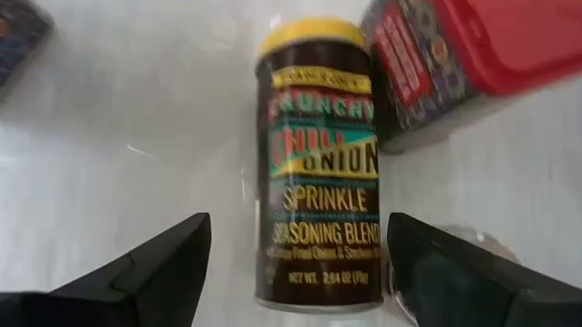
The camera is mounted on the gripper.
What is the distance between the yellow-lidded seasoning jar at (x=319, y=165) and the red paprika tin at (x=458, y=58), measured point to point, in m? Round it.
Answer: 0.05 m or so.
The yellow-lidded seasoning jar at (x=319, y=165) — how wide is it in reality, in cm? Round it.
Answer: Roughly 4 cm.
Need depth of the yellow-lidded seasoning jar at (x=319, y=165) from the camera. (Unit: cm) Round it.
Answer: Its depth is about 11 cm.
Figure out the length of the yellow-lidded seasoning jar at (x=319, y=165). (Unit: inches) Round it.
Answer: Approximately 4 in.
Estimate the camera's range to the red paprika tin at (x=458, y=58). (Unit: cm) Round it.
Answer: About 10 cm.
